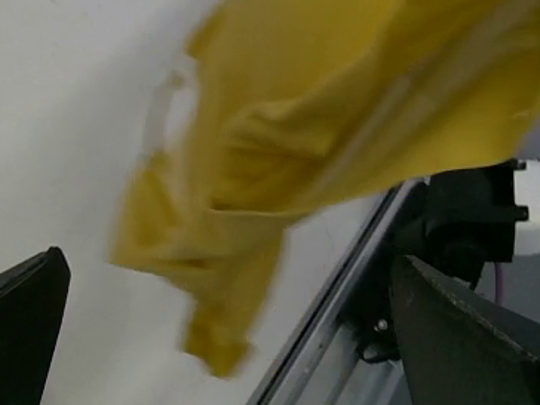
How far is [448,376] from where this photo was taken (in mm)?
108

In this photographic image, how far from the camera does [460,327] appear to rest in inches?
4.04

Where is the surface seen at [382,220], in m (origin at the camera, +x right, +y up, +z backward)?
(0.114, -0.018, -0.597)

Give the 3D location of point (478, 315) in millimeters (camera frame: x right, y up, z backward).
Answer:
(36, -20, -103)

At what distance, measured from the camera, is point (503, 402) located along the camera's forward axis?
0.281 ft

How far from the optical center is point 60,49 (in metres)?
0.531

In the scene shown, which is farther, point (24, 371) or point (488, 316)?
point (24, 371)

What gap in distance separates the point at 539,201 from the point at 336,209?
7.77 inches

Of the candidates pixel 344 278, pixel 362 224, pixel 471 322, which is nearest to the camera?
pixel 471 322

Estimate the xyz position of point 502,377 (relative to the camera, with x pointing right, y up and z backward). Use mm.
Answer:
(34, -26, -86)

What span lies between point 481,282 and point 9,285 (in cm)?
56.9

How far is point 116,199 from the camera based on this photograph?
48.8 cm

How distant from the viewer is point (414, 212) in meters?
0.608

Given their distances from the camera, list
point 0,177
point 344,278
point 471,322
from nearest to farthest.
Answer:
point 471,322
point 0,177
point 344,278

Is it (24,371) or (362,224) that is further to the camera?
(362,224)

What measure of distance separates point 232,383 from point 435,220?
20.9cm

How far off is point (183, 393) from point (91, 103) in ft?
0.873

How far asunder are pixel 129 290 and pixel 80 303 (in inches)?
1.56

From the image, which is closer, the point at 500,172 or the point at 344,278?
the point at 500,172

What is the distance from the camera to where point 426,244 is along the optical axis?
49.1 centimetres

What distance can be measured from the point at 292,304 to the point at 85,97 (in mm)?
264

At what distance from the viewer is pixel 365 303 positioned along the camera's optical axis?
0.537 m

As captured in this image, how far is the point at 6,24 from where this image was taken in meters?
0.518
